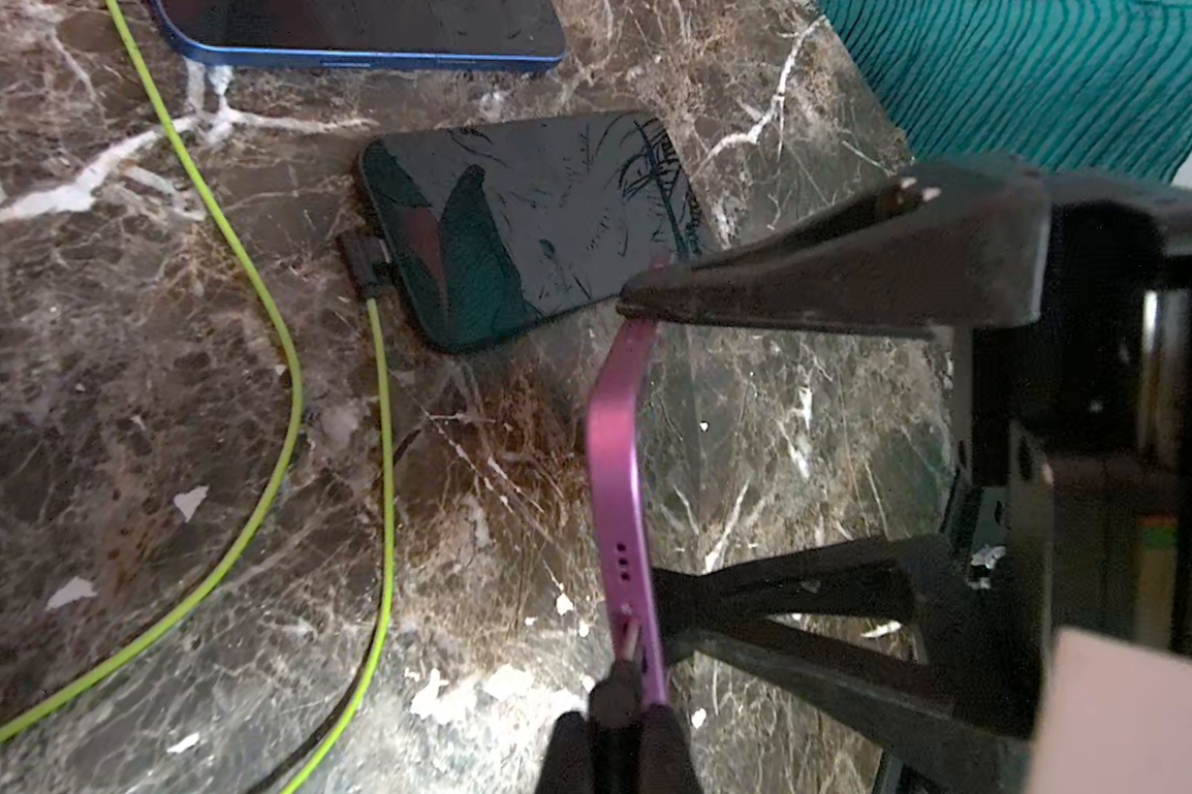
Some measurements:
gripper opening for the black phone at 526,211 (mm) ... 72
